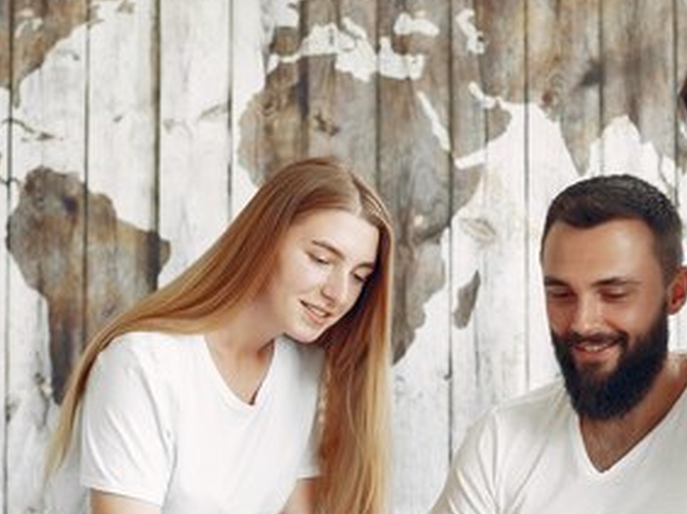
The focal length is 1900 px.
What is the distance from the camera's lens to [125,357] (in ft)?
8.06

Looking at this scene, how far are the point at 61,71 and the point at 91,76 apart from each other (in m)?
0.05

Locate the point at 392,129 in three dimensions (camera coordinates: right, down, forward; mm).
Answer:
(84, -219, 3267)

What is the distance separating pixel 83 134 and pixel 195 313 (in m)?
0.86

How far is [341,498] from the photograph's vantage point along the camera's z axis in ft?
8.47

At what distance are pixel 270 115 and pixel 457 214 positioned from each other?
0.37 m

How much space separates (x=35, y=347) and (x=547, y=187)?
3.02 feet

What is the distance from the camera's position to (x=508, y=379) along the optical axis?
3.19 m

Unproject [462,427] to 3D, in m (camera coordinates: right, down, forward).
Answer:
(0.20, 0.29, 3.20)

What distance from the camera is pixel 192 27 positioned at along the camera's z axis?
3329 millimetres

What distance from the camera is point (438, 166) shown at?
10.7 ft

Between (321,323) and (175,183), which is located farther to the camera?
(175,183)

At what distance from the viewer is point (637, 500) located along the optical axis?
2.47m

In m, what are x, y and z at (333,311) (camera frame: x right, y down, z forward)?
(-0.01, 0.07, 2.53)

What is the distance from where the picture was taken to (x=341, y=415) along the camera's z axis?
8.59 ft

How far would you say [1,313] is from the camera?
3289mm

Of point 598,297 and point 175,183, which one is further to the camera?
point 175,183

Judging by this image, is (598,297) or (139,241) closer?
(598,297)

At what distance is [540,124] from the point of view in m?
3.25

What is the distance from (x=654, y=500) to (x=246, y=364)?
58 cm

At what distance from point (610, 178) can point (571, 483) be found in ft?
1.70
